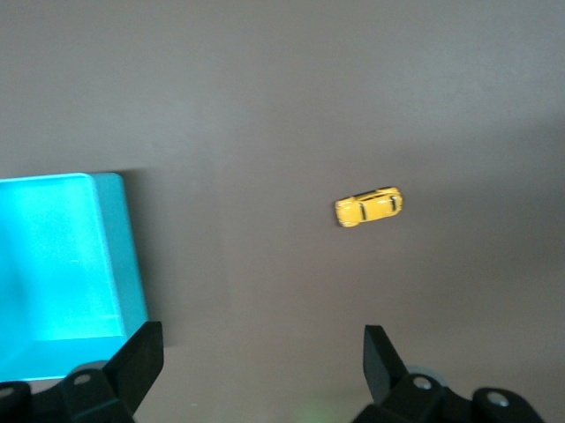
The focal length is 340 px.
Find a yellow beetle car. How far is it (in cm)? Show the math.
Position in the image: (381, 203)
Opposite edges: (336, 215), (402, 197)
Apparent size = √((402 - 336)² + (215 - 197)²) = 68 px
Real size ≈ 10.9 cm
Distance = focal length × real size / apparent size = 340 × 10.9 / 68 = 54.5 cm
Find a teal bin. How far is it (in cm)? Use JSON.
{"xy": [73, 303], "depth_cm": 62.1}
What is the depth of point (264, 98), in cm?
54.0
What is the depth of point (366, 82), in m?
0.534
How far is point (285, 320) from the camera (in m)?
0.622
